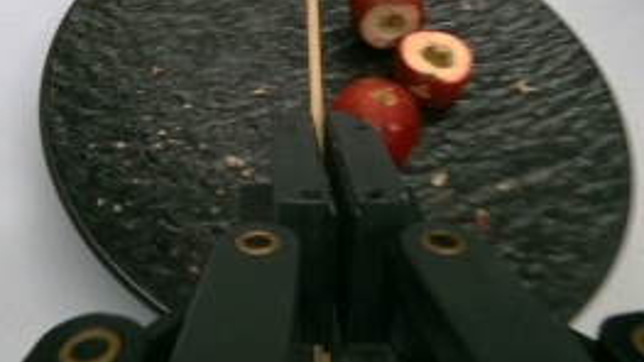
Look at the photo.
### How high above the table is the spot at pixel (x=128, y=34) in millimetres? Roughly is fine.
18 millimeters.

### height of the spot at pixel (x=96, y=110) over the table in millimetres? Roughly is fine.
20 millimeters.

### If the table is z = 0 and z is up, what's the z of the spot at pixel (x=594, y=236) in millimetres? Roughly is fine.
21 millimeters.

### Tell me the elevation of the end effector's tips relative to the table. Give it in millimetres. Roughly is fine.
70 millimeters.

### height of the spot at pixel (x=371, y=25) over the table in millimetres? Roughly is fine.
24 millimeters.

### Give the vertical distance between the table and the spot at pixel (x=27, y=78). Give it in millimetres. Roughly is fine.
0 millimeters.

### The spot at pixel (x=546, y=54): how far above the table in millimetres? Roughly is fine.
19 millimeters.

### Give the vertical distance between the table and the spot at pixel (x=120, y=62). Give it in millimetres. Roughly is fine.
18 millimeters.

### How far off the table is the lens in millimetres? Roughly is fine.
165 millimeters.

